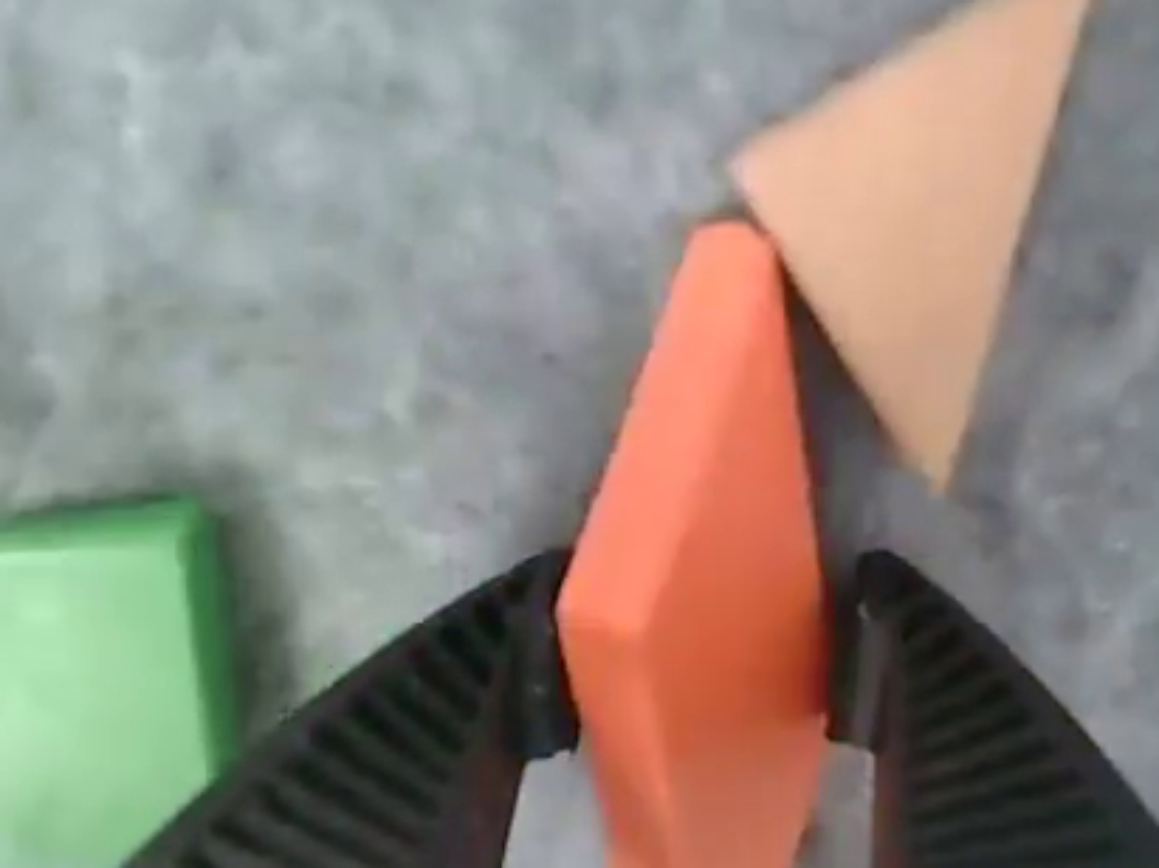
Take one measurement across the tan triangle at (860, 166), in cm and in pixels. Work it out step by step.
Physical size: about 2.3 cm
Endpoints: (757, 137), (1028, 215)
Size in pixels = sqrt((1028 - 757)^2 + (215 - 137)^2) = 282 px
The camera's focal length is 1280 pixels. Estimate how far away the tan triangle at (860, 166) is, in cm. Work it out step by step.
Distance from the camera = focal length * physical size / size in pixels = 1280 * 2.3 / 282 = 10.4 cm
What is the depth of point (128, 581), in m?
0.108
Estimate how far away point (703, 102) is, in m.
0.108
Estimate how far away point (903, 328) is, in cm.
10.6
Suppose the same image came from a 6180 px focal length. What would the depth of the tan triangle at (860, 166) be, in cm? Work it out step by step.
Distance from the camera = focal length * physical size / size in pixels = 6180 * 2.3 / 282 = 50.4 cm
